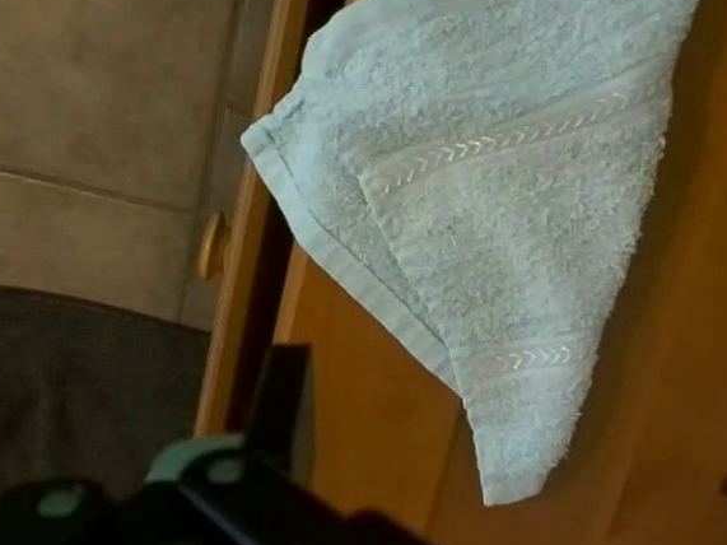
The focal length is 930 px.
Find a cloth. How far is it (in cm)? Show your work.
Pixel: (457, 145)
Edge pixels: (305, 52), (655, 166)
Size in the image = sqrt((655 - 305)^2 + (166 - 52)^2) = 368 px
Real size: about 14.5 cm
Distance = focal length * real size / size in the image = 930 * 14.5 / 368 = 36.6 cm
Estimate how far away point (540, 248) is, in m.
0.382
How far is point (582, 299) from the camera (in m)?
0.389
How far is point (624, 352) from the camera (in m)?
0.402
